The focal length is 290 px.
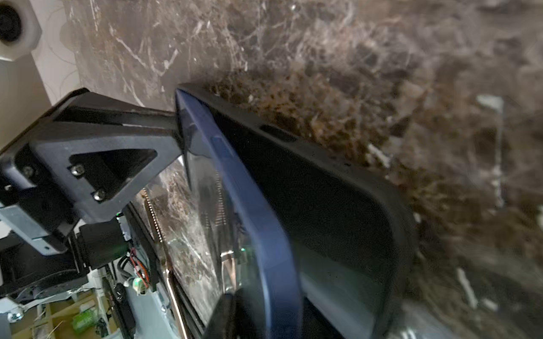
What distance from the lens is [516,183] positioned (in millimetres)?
67

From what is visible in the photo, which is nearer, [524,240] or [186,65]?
[524,240]

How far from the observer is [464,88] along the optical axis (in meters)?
0.07

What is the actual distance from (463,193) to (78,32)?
0.53 metres

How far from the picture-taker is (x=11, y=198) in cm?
15.5

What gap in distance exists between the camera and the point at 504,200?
69 mm

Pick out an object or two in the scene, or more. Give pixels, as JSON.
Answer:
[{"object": "phone case", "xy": [340, 209]}]

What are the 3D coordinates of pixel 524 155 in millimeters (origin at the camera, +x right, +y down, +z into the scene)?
(55, -3, 64)

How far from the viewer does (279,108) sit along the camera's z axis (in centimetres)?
12.0

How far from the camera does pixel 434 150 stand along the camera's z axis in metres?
0.08

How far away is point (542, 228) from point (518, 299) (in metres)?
0.02

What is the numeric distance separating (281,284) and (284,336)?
12mm

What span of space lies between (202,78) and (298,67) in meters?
0.08

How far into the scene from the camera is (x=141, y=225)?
0.40 m

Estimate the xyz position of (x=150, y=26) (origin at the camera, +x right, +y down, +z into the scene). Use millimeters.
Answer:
(-89, -99, 200)

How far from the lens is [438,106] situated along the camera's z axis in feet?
0.24

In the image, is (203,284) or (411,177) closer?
(411,177)

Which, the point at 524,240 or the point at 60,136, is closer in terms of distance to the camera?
the point at 524,240
